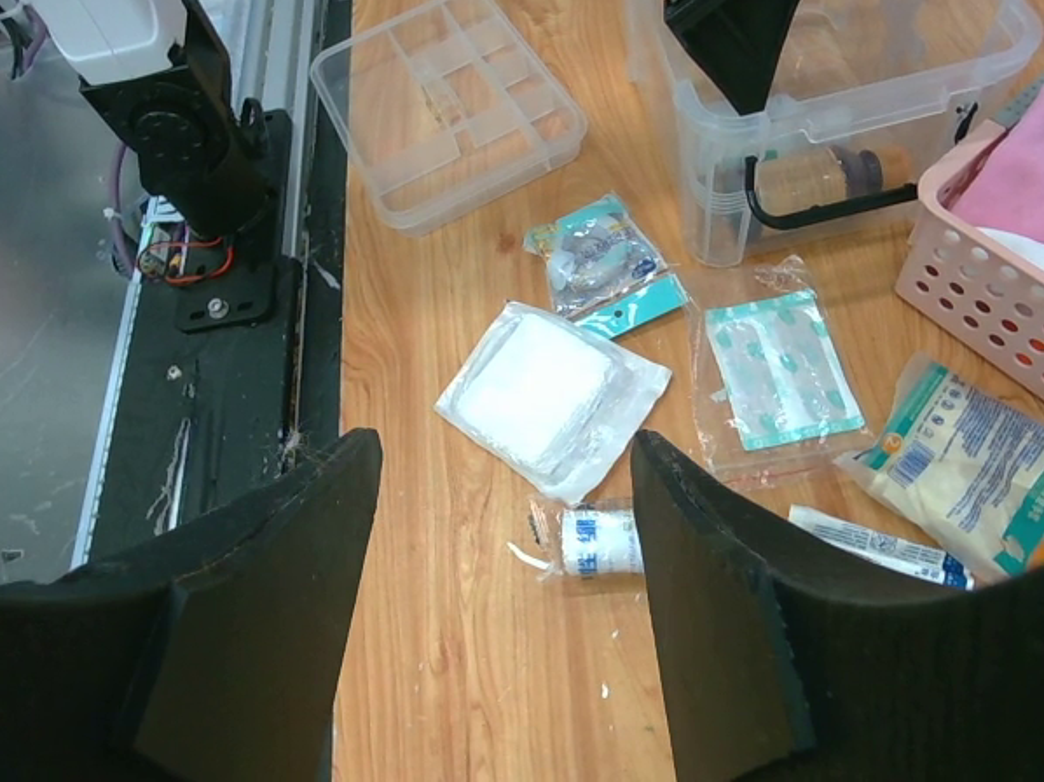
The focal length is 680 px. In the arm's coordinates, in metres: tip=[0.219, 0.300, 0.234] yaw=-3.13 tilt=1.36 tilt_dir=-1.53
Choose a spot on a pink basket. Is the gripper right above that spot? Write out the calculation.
Pink basket: pixel (985, 294)
Spot straight below the gripper: (579, 604)
Offset right in the image ≈ 0.209 m
Offset up in the image ≈ 0.132 m
Image right, in the arm's axes = (cos(yaw), sin(yaw)) = (cos(-3.13), sin(-3.13)) = (-1.000, -0.012)
Image up, in the arm's axes = (-sin(yaw), cos(yaw)) = (0.012, -1.000)
Move = offset right × image right + offset up × image up = 0.209 × (-1.000, -0.012) + 0.132 × (0.012, -1.000) = (-0.207, -0.135) m
Target = tip + move = (0.219, 0.300) + (-0.207, -0.135) = (0.012, 0.165) m
Length of the move = √((-0.207)² + (-0.135)²) = 0.247 m
Lined up (within 0.02 m)? 0.247 ≥ 0.02, so no
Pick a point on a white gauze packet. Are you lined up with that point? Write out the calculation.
White gauze packet: pixel (547, 393)
Spot straight below the gripper: (579, 604)
Offset right in the image ≈ -0.014 m
Offset up in the image ≈ 0.111 m
Image right, in the arm's axes = (cos(yaw), sin(yaw)) = (cos(-3.13), sin(-3.13)) = (-1.000, -0.012)
Image up, in the arm's axes = (-sin(yaw), cos(yaw)) = (0.012, -1.000)
Move = offset right × image right + offset up × image up = -0.014 × (-1.000, -0.012) + 0.111 × (0.012, -1.000) = (0.015, -0.111) m
Target = tip + move = (0.219, 0.300) + (0.015, -0.111) = (0.234, 0.189) m
Length of the move = √(0.015² + (-0.111)²) = 0.112 m
Lined up (within 0.02 m)? 0.112 ≥ 0.02, so no
